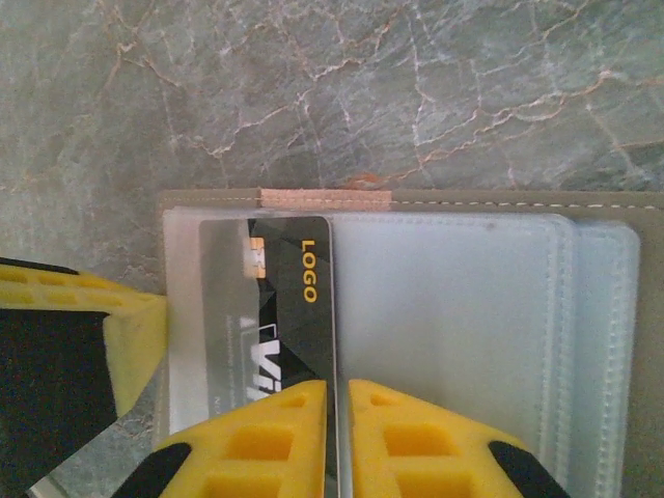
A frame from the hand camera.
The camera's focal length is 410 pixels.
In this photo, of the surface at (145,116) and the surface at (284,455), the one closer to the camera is the surface at (284,455).
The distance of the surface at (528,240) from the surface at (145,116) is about 14.8 cm.
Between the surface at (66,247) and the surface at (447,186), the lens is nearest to the surface at (447,186).
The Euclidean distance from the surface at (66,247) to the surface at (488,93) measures 21.9 cm.
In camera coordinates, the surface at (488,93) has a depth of 8.5 cm.
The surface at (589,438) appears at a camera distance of 7.5 cm.
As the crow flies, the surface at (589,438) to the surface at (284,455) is 5.7 cm.
